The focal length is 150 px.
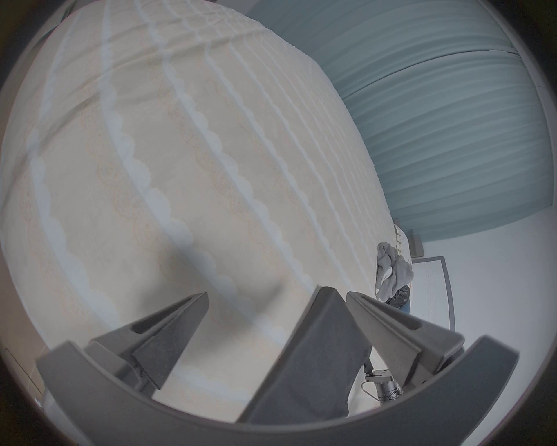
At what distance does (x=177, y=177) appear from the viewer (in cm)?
10.5

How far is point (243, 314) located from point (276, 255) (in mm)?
69

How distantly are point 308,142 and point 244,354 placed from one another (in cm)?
33.1

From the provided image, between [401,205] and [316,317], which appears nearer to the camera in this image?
[316,317]

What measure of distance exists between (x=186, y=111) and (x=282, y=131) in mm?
144

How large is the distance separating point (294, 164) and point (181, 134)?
154 mm

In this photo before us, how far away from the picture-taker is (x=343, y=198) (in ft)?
1.071

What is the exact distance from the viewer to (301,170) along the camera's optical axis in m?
0.227

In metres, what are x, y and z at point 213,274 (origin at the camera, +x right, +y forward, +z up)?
(-0.052, 0.112, -0.041)

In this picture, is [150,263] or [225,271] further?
[225,271]

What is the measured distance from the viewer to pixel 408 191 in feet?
3.714

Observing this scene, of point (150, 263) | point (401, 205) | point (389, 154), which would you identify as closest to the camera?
point (150, 263)

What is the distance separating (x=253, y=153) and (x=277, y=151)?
0.044 metres

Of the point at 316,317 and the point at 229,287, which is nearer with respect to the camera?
the point at 229,287

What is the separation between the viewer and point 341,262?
265mm

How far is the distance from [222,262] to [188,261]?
1.12 inches

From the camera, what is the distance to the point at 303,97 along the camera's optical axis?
0.315 meters

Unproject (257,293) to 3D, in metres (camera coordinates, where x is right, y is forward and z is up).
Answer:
(-0.020, 0.136, -0.067)

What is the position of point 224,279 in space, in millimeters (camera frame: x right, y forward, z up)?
(-45, 117, -47)

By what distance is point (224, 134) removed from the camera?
0.142 meters

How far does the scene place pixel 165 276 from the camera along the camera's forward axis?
8.7 centimetres

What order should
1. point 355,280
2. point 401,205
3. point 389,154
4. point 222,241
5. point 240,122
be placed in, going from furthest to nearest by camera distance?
point 401,205 → point 389,154 → point 355,280 → point 240,122 → point 222,241

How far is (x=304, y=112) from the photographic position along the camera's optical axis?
0.288 metres
